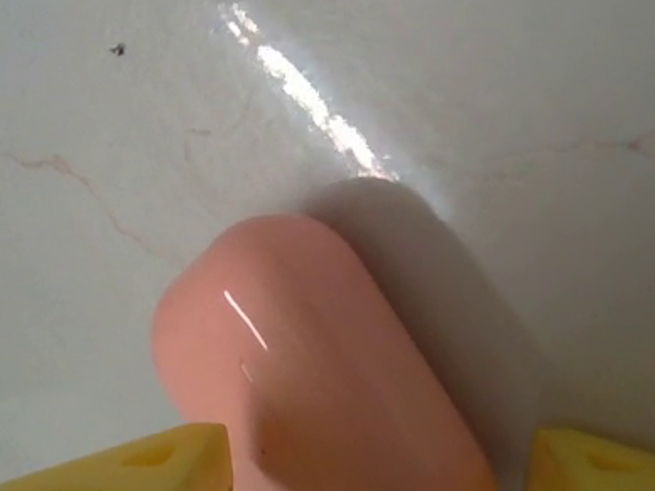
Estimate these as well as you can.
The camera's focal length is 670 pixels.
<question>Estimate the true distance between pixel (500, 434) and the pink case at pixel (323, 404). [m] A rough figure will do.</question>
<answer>0.03 metres or so.</answer>
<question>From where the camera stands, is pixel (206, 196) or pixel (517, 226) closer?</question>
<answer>pixel (517, 226)</answer>
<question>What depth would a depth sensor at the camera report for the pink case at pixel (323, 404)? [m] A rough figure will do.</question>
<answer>Estimated at 0.09 metres.</answer>
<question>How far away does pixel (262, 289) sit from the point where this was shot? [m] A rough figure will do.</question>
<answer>Its depth is about 0.09 metres.</answer>
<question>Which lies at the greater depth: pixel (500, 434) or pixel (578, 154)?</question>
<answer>That would be pixel (500, 434).</answer>
